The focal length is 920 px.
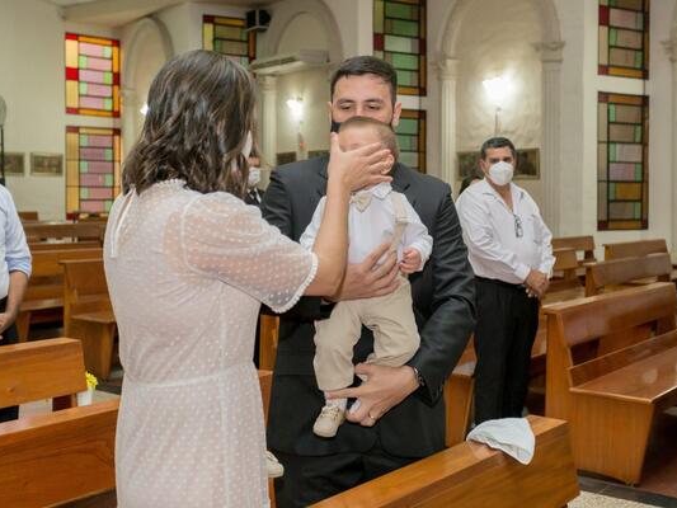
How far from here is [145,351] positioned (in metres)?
1.70

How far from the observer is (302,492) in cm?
225

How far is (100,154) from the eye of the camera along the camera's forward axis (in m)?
19.5

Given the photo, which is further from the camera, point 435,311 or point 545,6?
point 545,6

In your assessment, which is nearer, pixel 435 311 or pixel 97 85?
pixel 435 311

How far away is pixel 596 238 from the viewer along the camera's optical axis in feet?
40.1

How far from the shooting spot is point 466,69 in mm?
13991

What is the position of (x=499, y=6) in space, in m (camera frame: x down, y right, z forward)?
(-3.53, 2.31, 13.20)

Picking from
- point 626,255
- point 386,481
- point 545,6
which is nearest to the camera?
point 386,481

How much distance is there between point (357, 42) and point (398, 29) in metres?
0.82

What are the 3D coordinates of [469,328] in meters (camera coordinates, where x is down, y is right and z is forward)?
(0.18, 0.32, 2.23)

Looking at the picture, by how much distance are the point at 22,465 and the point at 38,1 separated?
1754cm

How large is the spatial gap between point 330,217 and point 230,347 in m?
0.32

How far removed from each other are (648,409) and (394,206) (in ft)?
9.12

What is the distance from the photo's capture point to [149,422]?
1.71 metres

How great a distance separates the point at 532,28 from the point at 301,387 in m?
11.3

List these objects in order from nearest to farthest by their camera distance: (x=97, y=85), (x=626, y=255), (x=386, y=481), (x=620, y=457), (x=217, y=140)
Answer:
(x=217, y=140)
(x=386, y=481)
(x=620, y=457)
(x=626, y=255)
(x=97, y=85)

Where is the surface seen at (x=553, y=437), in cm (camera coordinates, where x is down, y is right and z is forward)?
(48, 57, 243)

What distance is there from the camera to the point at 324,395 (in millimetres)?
2230

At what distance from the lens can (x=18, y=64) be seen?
60.3 feet

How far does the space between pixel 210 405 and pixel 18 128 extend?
59.2ft

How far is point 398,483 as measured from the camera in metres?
2.01

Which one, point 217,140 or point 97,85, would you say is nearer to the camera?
point 217,140
